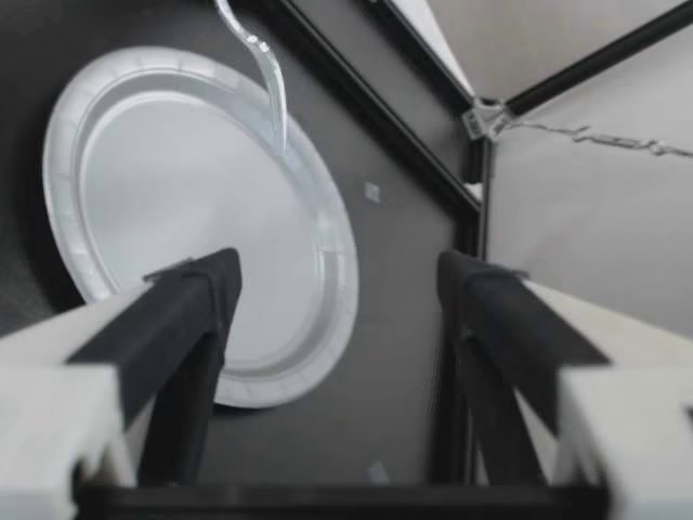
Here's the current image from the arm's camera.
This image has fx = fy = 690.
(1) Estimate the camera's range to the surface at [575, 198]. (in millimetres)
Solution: 715 mm
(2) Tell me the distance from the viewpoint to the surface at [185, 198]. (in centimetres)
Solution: 46.7 cm
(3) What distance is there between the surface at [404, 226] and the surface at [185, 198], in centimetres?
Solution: 26.6 cm
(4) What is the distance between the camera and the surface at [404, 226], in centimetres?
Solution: 67.4 cm
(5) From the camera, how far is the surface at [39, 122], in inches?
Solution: 15.8 in
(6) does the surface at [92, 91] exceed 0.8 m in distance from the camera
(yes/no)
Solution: No
